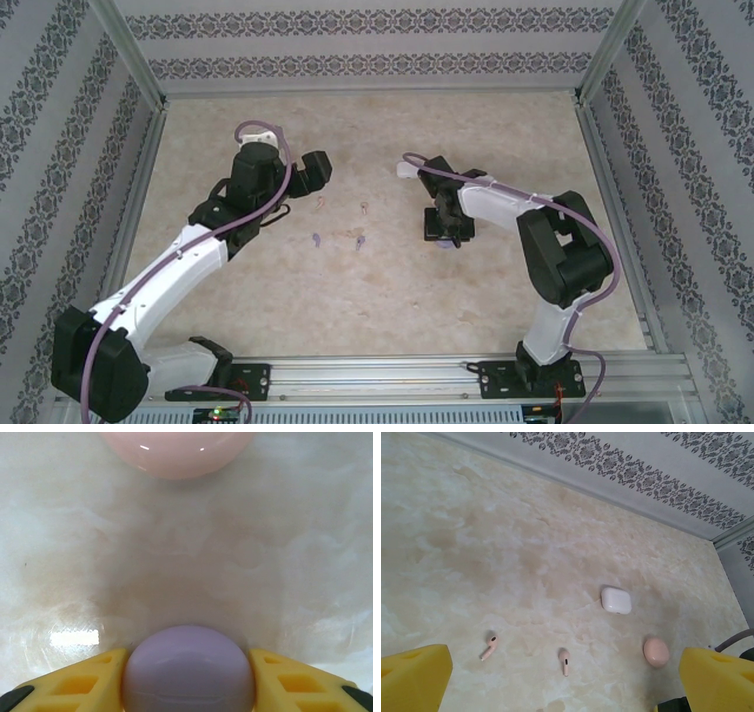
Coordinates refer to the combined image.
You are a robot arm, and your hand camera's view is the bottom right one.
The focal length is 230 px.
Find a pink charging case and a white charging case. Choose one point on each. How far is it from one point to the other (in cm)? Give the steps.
Pink charging case: pixel (656, 651), depth ≈ 39.0 cm
White charging case: pixel (616, 600), depth ≈ 40.0 cm
Offset in the image plane ≈ 10.9 cm
Depth offset = 40.0 − 39.0 = 1.0 cm
Straight-line distance = √(offset in the image plane² + depth offset²) = √(10.9² + 1.0²) = 10.9 cm
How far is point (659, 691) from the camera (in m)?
0.38
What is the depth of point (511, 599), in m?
0.33
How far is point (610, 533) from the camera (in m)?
0.51
